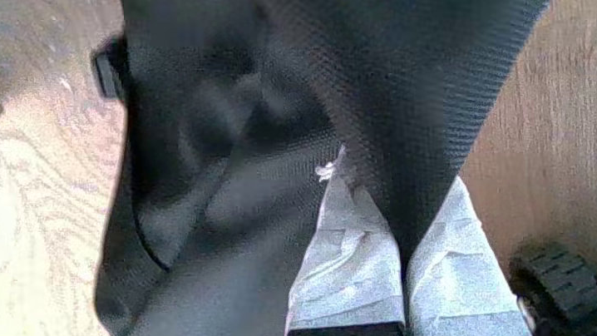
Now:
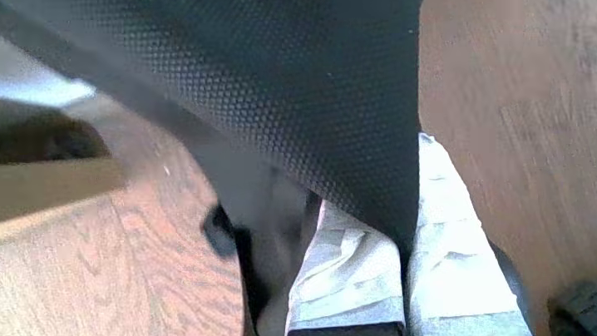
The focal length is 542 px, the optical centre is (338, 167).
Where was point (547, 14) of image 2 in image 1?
out of view
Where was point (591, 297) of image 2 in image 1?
[568, 270]
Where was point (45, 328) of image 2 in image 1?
out of view
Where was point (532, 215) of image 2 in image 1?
[518, 165]
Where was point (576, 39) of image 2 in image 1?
out of view
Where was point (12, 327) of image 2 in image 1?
out of view
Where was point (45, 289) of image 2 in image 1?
out of view
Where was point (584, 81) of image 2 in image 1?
out of view
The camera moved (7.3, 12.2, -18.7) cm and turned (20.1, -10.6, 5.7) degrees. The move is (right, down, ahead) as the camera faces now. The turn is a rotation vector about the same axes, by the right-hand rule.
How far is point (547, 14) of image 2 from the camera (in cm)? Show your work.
In image 1: out of view, so can't triangulate
Estimated depth ≈ 75.9 cm
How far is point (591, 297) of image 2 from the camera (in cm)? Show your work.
In image 1: (568, 270)
Lens distortion: small
Without the rotation = (568, 270) rotated by (-20.1, 10.6, -5.7) degrees = (768, 480)
Disparity in y = 480 - 297 = 183 px
Pixels from centre = 480 - 167 = 313 px
Depth = (focal length · move down - pixels from centre · move ahead) / disparity = (542 · 12.2 - 313 · (-18.7)) / 183 = (6612.4 - (-5853.1)) / 183 = 12465.5 / 183 = 68.1 cm
